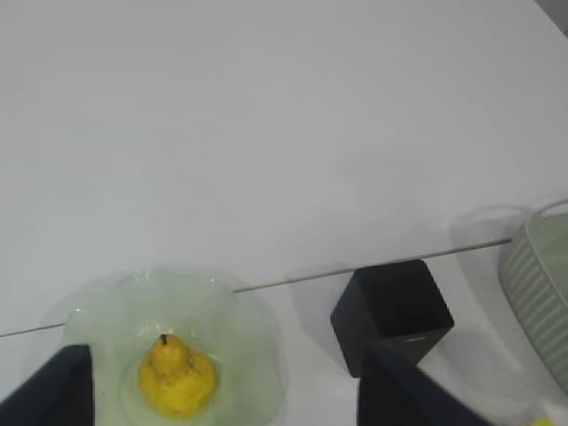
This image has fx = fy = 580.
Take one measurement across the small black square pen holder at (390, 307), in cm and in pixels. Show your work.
Real span ≈ 12.0 cm
Edge pixels: (334, 328), (445, 302)
Span in the image = √((445 - 334)² + (328 - 302)²) = 114 px
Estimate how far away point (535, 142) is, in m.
0.830
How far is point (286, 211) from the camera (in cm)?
72.9
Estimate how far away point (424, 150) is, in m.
0.806
